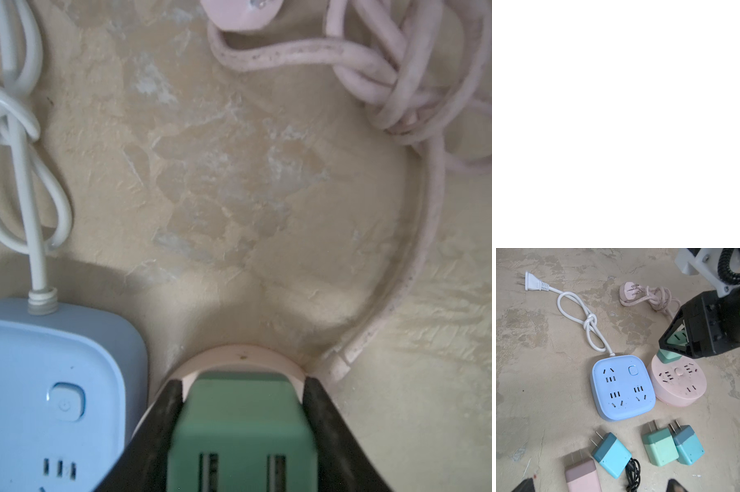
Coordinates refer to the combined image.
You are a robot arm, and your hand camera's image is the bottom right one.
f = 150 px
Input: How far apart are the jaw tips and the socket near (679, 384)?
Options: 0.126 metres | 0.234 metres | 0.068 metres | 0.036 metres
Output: 0.234 metres
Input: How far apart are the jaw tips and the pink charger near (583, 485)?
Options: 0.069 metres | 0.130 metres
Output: 0.130 metres
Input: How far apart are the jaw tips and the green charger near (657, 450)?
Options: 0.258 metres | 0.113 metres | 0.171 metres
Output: 0.171 metres
